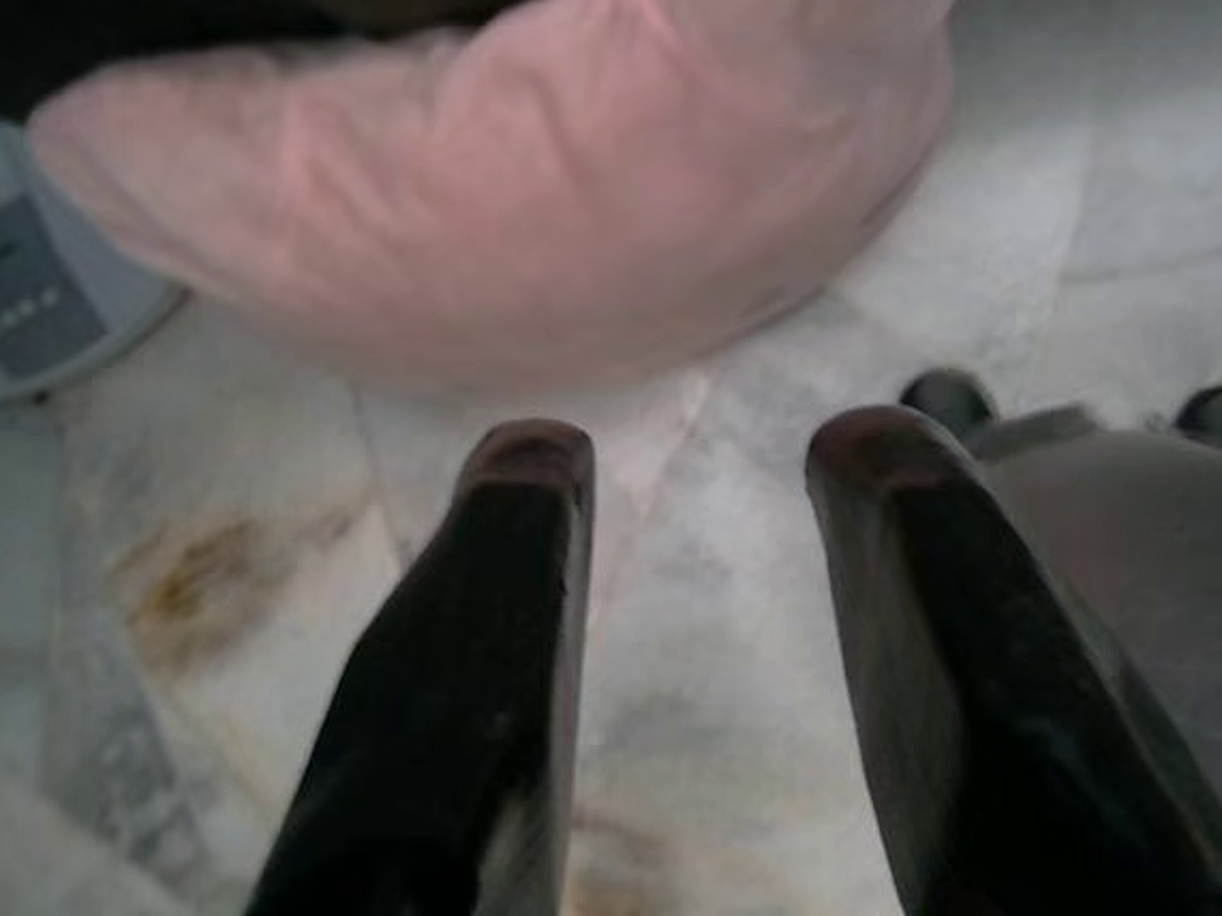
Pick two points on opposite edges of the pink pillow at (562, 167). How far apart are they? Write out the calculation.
Physical size ~ 37.6 cm
Opposite edges: (176, 277), (946, 59)
Size in the image = sqrt((946 - 176)**2 + (277 - 59)**2) = 800 px
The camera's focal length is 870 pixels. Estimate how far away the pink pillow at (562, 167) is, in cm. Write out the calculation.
Depth = focal length * physical size / size in the image = 870 * 37.6 / 800 = 40.9 cm
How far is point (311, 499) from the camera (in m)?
0.700
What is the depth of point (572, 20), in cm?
34.8
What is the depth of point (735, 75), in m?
0.352
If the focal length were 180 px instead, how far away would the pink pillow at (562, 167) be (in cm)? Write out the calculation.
Depth = focal length * physical size / size in the image = 180 * 37.6 / 800 = 8.5 cm
